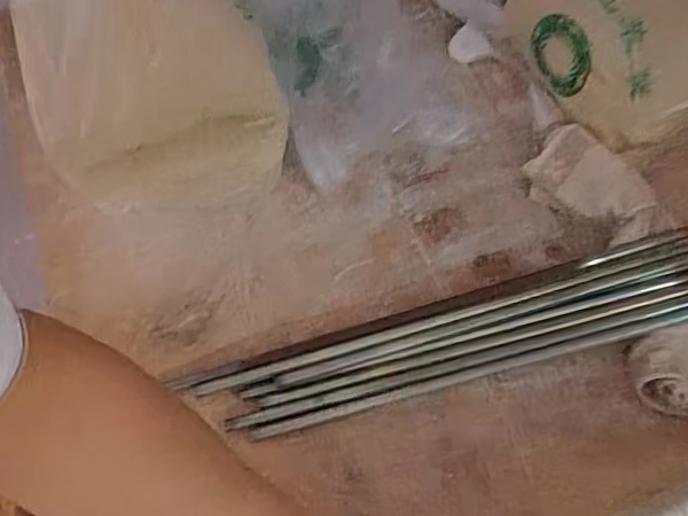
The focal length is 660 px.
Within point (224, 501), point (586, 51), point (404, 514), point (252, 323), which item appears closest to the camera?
point (224, 501)

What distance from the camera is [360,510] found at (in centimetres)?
56.6

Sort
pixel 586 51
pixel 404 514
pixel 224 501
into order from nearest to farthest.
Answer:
pixel 224 501 < pixel 404 514 < pixel 586 51

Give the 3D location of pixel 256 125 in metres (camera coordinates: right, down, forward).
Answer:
(-0.088, -0.133, 0.660)

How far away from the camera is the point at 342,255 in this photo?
0.676 m

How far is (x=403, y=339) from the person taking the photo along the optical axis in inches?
24.33

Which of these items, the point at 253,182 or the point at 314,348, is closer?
the point at 314,348

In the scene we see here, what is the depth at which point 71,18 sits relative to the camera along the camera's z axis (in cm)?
68.9

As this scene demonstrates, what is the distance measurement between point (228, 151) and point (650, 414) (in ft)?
1.599

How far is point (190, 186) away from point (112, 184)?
0.253 feet

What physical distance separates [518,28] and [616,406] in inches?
17.91

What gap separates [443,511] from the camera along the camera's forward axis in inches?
22.26

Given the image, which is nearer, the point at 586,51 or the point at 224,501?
the point at 224,501

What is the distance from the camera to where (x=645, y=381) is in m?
0.608

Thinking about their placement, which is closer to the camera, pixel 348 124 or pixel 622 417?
pixel 622 417

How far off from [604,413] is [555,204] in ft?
0.737

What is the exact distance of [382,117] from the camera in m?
0.738

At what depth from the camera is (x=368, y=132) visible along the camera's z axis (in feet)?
2.397

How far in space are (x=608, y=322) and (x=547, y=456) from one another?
5.73 inches

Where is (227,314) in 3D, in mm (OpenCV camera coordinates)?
(-114, 56, 644)

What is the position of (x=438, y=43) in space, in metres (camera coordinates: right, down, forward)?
(0.125, -0.284, 0.862)

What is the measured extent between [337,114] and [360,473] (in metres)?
0.389

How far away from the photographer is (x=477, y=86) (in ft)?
2.582
